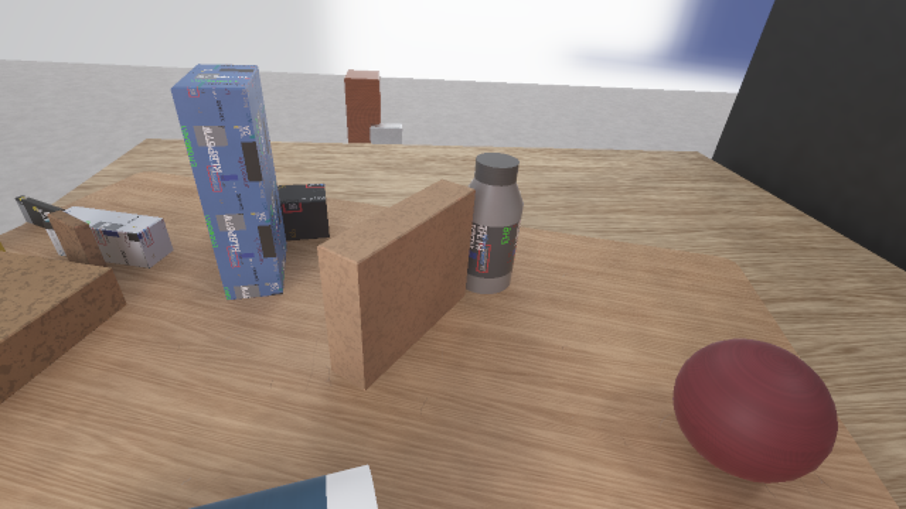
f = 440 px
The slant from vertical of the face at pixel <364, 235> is 90 deg.
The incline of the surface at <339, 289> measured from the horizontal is 90 deg.
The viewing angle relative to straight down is 58 deg.
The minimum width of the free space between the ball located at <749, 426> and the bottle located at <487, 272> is 5 in.
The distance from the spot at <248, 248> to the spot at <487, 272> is 7 in.
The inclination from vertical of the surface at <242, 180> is 0 deg.
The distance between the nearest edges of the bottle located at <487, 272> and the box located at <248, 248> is 5 in.
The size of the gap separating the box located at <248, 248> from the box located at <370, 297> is 3 in.
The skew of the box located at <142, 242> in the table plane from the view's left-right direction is 8 deg.
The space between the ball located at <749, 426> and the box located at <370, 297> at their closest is 6 in.
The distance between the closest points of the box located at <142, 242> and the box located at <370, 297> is 7 in.
